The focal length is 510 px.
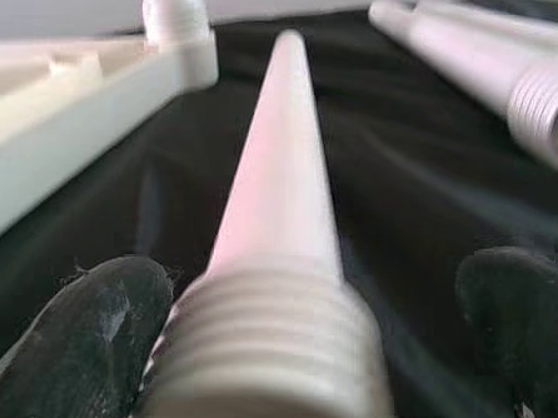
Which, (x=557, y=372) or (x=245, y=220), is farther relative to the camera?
(x=245, y=220)

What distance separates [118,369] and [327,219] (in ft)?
0.229

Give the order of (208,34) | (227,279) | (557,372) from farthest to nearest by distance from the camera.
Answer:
(208,34), (227,279), (557,372)

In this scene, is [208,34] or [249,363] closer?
[249,363]

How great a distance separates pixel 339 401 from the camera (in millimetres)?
74

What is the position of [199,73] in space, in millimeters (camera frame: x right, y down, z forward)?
(-59, -101, 379)

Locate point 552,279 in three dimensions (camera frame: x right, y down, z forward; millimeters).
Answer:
(41, 11, 76)

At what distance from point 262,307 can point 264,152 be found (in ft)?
0.269

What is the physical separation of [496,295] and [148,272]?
0.059 meters

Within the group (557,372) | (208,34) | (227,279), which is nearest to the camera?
(557,372)

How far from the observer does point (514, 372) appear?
0.254 ft

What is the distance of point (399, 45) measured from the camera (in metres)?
0.400

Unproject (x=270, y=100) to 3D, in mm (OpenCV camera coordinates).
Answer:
(-3, -44, 207)

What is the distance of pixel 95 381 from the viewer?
6.7 cm

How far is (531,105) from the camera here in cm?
18.0

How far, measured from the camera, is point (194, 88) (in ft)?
1.256

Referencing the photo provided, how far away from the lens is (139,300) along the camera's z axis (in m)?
0.082

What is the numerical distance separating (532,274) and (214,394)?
0.052 metres

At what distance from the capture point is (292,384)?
72mm

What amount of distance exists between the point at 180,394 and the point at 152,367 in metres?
0.012

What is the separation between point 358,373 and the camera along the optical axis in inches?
3.17

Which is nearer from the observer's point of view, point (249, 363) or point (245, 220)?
point (249, 363)

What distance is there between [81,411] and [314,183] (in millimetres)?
94
